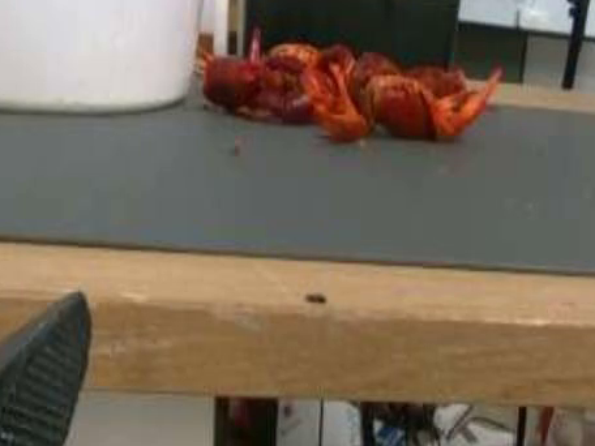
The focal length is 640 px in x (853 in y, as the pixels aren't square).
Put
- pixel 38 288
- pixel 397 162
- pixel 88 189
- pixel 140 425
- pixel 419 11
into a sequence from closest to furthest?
pixel 38 288 < pixel 88 189 < pixel 397 162 < pixel 419 11 < pixel 140 425

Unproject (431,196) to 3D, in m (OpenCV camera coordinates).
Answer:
(0.059, -0.009, 0.281)

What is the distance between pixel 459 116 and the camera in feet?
1.313

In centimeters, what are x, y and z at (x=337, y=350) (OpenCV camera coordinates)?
(1.1, 2.6, 17.4)

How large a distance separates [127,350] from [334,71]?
26.6cm

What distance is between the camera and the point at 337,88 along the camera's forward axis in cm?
40.3

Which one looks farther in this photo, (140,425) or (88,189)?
(140,425)

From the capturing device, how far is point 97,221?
0.210 meters

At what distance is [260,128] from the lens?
376 mm

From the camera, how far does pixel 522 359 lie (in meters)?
0.181

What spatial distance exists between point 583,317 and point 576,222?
0.295 feet

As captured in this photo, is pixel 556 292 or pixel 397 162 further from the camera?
pixel 397 162

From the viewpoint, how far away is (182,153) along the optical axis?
11.97 inches

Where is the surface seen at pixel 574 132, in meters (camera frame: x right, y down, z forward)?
(0.217, -0.053, 0.493)

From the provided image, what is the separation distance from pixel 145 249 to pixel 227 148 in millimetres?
137

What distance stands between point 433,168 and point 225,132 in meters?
0.116

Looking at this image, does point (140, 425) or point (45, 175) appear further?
point (140, 425)

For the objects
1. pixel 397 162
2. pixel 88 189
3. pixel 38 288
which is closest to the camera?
pixel 38 288

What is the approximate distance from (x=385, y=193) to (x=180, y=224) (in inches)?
3.97

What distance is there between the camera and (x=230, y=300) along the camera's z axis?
168 mm

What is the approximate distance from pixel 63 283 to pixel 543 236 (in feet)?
0.570

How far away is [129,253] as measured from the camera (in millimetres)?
190

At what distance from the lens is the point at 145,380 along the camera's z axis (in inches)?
6.55
